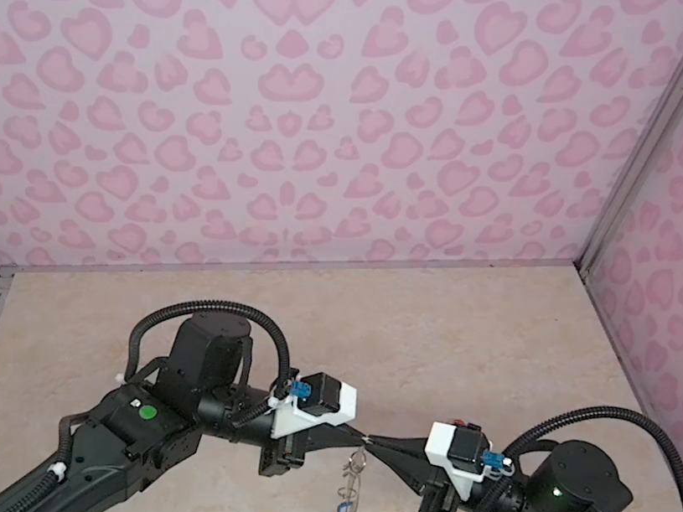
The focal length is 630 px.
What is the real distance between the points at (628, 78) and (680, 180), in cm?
18.5
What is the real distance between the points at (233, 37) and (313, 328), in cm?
49.8
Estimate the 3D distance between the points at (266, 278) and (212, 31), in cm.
45.8
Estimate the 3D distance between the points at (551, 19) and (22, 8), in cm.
75.3
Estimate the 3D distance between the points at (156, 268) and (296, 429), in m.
0.735
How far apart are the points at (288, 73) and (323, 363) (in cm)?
47.8
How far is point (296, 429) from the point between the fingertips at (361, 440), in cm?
10.5
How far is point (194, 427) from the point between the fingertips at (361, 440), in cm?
19.4
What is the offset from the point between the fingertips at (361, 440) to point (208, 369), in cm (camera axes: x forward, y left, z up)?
-8.7, 15.4, 8.1
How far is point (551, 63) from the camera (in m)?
0.953
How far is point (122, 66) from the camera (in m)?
0.955
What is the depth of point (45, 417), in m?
1.020
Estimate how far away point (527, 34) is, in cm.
92.1
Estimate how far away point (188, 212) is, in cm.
115.7
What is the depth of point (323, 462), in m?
0.675
